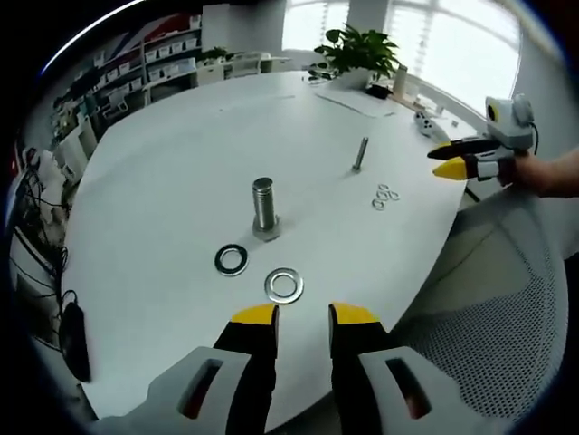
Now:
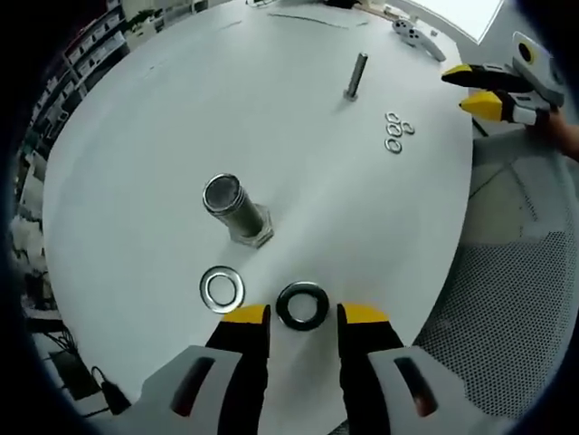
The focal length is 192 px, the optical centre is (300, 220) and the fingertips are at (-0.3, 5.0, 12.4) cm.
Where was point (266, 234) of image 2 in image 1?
[274, 233]
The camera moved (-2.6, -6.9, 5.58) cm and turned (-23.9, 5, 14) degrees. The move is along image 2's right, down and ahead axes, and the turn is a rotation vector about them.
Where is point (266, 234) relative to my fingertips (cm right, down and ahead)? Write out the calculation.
Same point in image 1: (274, 233)
Lens distortion: small
With the camera's turn undone = (274, 233) rotated by (23.9, -5, -14) degrees = (249, 159)
Parallax in y = 159 - 234 = -75 px
Pixels from centre = 159 - 220 = -61 px
Depth = (focal length * move down - pixels from centre * move ahead) / parallax = (192 * (-6.9) - (-61) * 5.58) / (-75) = (-1324.8 - (-340.38)) / (-75) = -984.42 / (-75) = 13.1 cm
Right of the camera = (x - centre x) * depth / focal length = (266 - 300) * 13.1 / 192 = -2.3 cm
Down from the camera = (y - centre y) * depth / focal length = (234 - 220) * 13.1 / 192 = 1.0 cm
Offset = (right, down, depth) - fingertips = (-2.3, 1.0, 13.1) - (-0.3, 5.0, 12.4) = (-2.0, -4.0, 0.7) cm
Between the fingers? no
